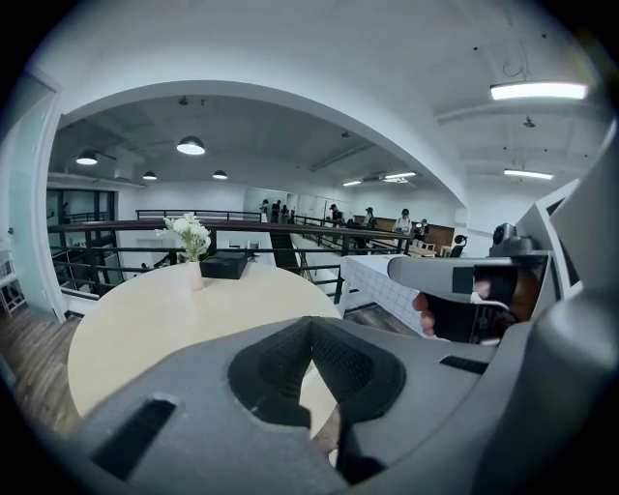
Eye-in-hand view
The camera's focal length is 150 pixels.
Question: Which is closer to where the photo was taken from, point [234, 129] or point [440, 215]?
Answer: point [234, 129]

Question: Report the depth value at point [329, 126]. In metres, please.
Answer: 2.60

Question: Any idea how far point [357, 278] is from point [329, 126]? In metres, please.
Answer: 3.21

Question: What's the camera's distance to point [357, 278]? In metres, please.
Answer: 1.12

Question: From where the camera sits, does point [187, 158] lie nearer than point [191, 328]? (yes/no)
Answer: no

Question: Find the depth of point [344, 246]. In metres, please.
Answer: 1.42

